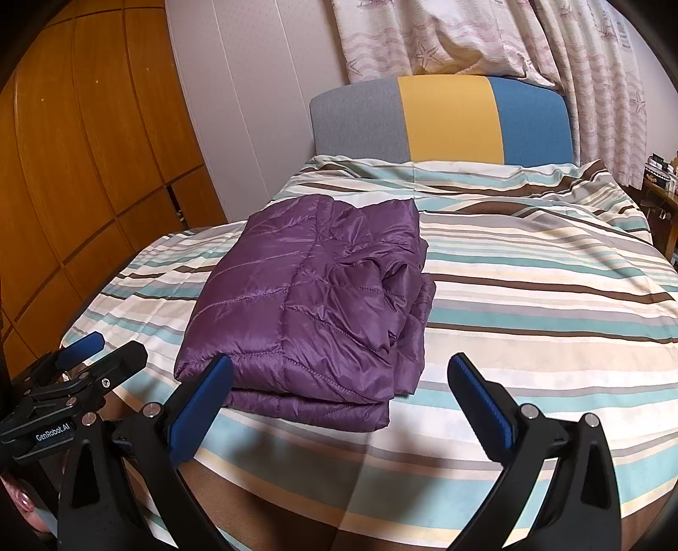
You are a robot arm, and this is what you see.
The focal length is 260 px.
Operator: How much further from the lens than point <136, 257> is point <261, 189>?
Robot: 33.6 inches.
Operator: Find the distance between point <286, 367> and the camera.
Robot: 6.8 inches.
Operator: Please tell me the depth of point <487, 90> as seen from the camera.
Robot: 27.1 inches.
